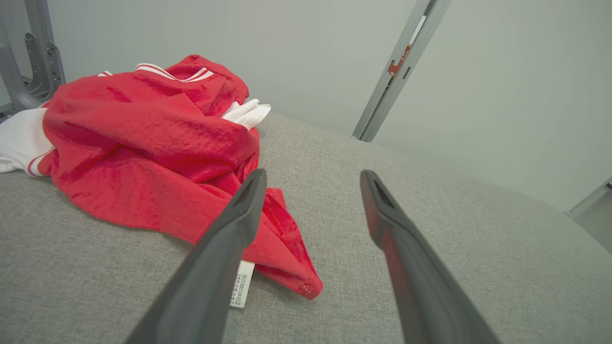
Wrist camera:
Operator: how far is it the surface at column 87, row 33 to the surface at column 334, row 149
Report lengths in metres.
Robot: roughly 0.814 meters
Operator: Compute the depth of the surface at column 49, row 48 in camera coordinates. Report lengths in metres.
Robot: roughly 0.656 meters
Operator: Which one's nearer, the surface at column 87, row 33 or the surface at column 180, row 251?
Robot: the surface at column 180, row 251
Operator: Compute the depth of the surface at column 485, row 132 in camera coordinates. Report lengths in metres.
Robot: roughly 0.769 meters
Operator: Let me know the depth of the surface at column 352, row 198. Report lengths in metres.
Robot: roughly 0.303 meters
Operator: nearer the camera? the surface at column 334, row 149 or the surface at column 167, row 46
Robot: the surface at column 334, row 149
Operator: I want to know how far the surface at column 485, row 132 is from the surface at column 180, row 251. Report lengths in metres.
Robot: roughly 0.932 meters
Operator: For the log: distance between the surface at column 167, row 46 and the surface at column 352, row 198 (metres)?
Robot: roughly 0.698 meters
